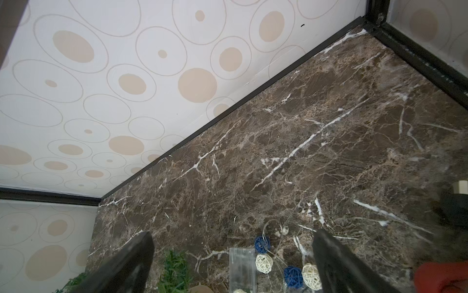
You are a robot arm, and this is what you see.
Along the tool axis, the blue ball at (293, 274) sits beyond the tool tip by 0.09 m.
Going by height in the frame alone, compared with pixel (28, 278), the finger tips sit higher.
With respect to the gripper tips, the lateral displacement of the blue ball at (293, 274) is 0.10 m right.
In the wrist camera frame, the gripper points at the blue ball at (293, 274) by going down.
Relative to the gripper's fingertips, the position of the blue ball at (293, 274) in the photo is lower.
